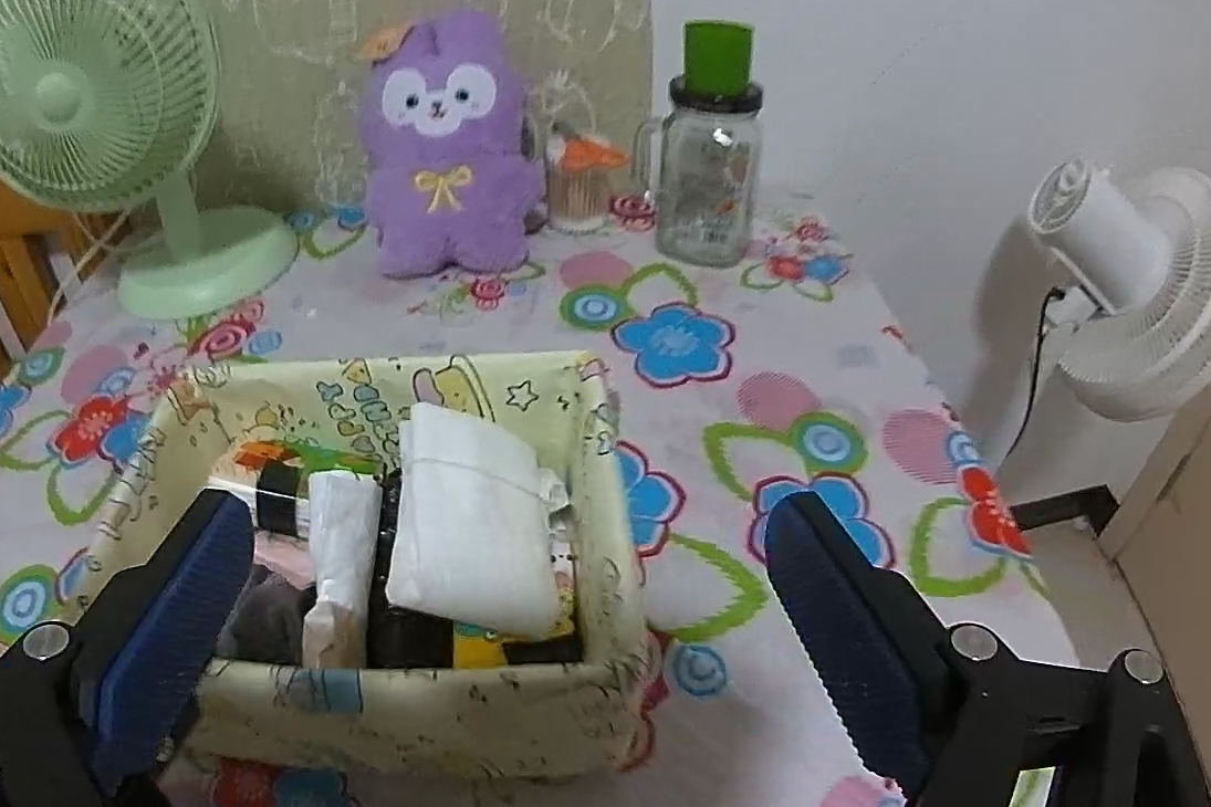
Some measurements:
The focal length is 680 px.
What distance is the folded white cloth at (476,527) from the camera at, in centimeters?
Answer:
24.0 cm
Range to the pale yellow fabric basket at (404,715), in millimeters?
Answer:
176 mm
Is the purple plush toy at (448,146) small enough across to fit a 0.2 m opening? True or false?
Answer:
true
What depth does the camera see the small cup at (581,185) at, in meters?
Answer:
0.556 m
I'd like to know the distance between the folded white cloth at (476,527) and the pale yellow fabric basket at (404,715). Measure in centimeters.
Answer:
7.9 cm
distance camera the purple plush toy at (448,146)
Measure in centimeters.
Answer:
50.4 cm
